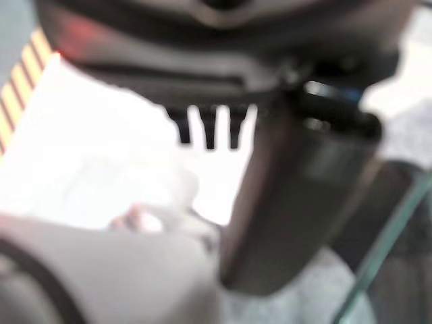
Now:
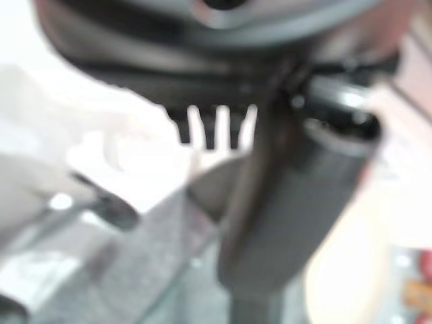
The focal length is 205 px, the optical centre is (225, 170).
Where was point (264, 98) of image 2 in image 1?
on the gripper
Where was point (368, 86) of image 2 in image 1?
on the gripper
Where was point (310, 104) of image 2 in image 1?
on the gripper
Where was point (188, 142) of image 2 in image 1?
on the gripper
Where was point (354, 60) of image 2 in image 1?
on the gripper
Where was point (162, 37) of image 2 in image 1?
on the gripper
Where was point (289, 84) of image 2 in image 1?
on the gripper
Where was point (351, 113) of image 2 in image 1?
on the gripper
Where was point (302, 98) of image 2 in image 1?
on the gripper
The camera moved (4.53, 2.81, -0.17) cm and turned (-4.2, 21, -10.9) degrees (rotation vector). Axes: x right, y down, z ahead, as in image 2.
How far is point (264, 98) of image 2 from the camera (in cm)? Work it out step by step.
Same point in image 1: it moves with the camera, so can't triangulate
Depth ≈ 5.7 cm
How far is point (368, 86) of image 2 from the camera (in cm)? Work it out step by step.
Same point in image 1: it moves with the camera, so can't triangulate
Depth ≈ 5.0 cm
